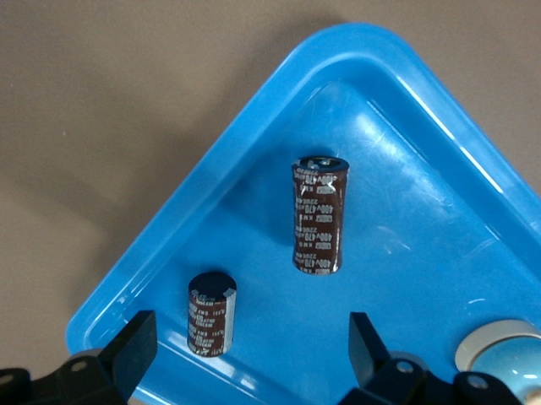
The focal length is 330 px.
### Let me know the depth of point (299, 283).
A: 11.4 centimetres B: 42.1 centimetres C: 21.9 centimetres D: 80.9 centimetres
C

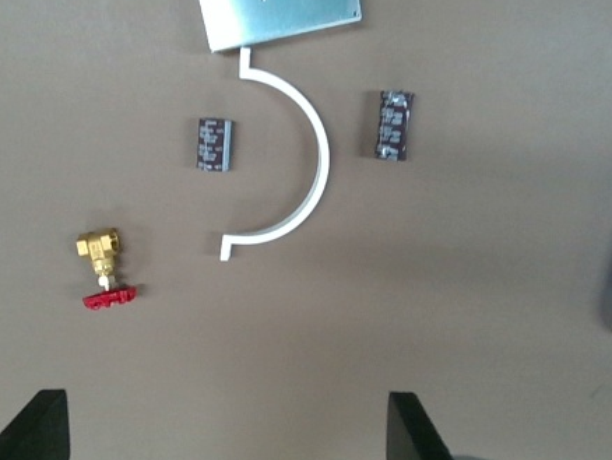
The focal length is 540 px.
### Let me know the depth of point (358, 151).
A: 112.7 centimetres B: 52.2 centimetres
B

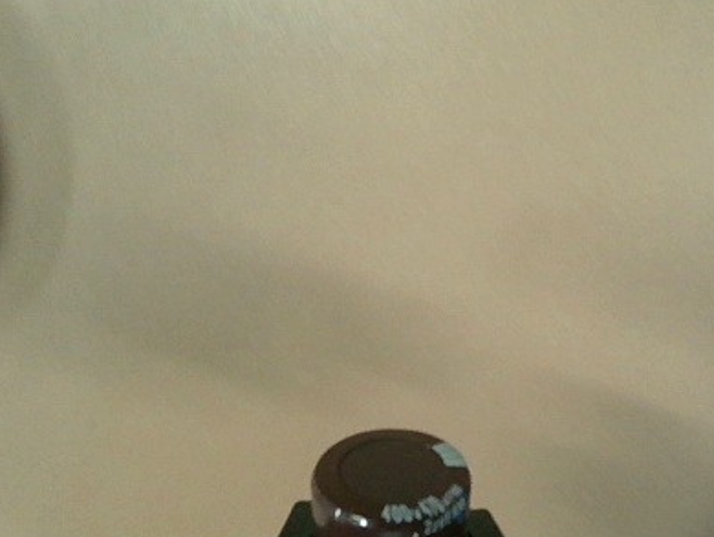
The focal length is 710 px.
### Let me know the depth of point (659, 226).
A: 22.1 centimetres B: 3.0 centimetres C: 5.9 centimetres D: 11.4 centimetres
A

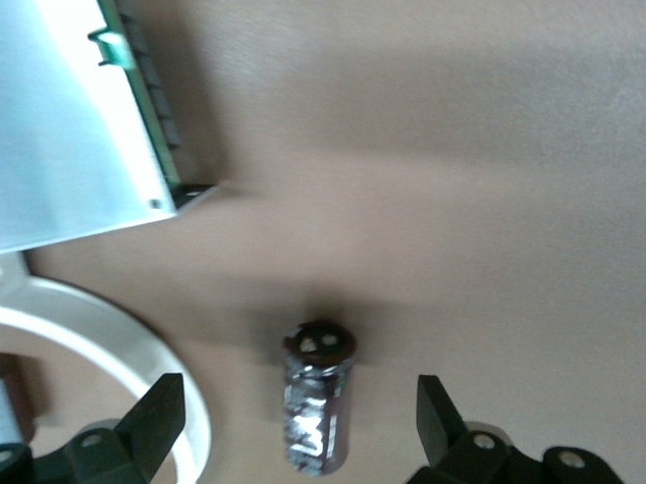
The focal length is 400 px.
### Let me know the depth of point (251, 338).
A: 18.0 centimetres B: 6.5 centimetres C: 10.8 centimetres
A

